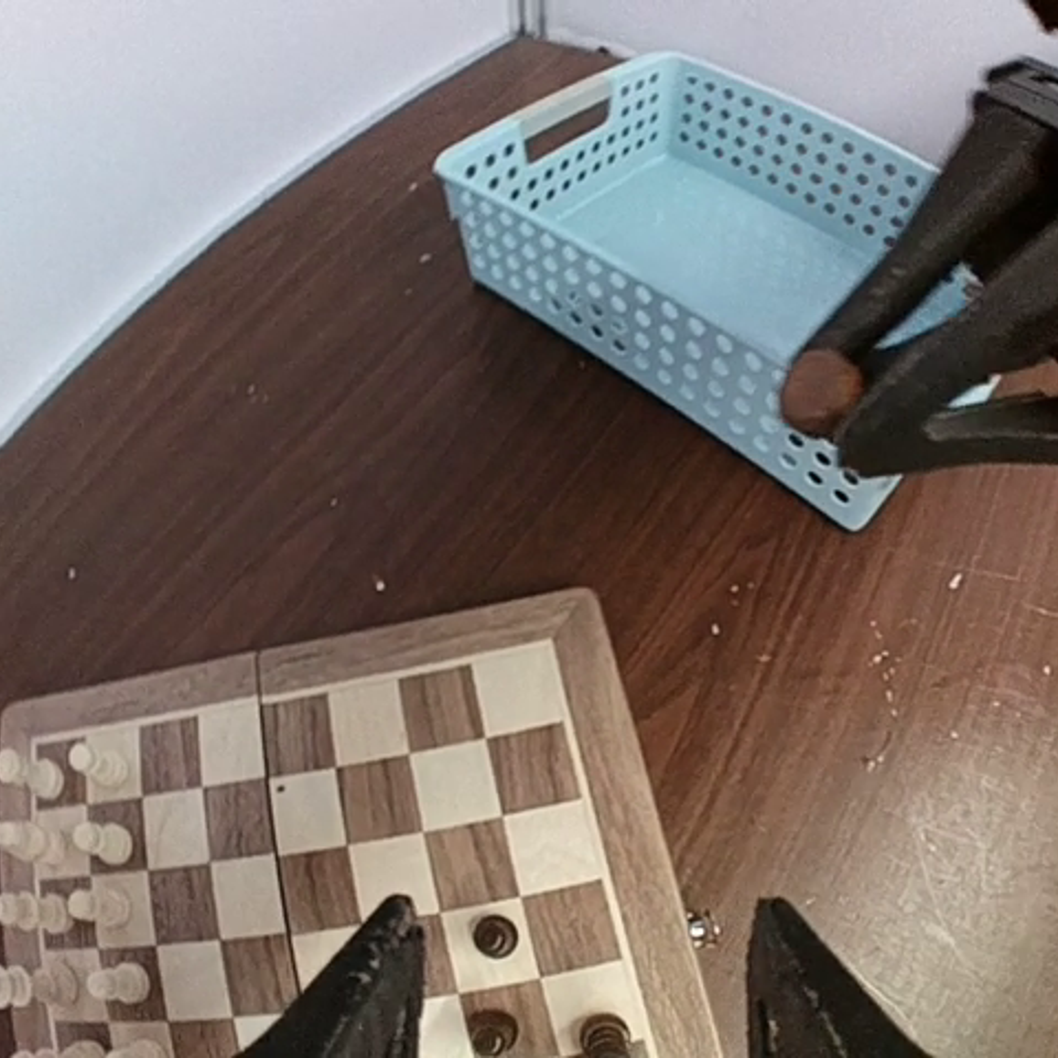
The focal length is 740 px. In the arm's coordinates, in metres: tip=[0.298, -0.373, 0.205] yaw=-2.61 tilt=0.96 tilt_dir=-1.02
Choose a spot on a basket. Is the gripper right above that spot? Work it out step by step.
Basket: pixel (605, 309)
Going straight down, the gripper lands at: (600, 945)
Offset right in the image ≈ 0.005 m
Offset up in the image ≈ 0.275 m
Image right, in the arm's axes = (cos(yaw), sin(yaw)) = (cos(-2.61), sin(-2.61)) = (-0.862, -0.507)
Image up, in the arm's axes = (-sin(yaw), cos(yaw)) = (0.507, -0.862)
Move = offset right × image right + offset up × image up = 0.005 × (-0.862, -0.507) + 0.275 × (0.507, -0.862) = (0.135, -0.240) m
New position = tip + move = (0.298, -0.373) + (0.135, -0.240) = (0.433, -0.613) m
Length of the move = √(0.135² + (-0.240)²) = 0.275 m
Lined up (within 0.02 m)? 0.275 ≥ 0.02, so no
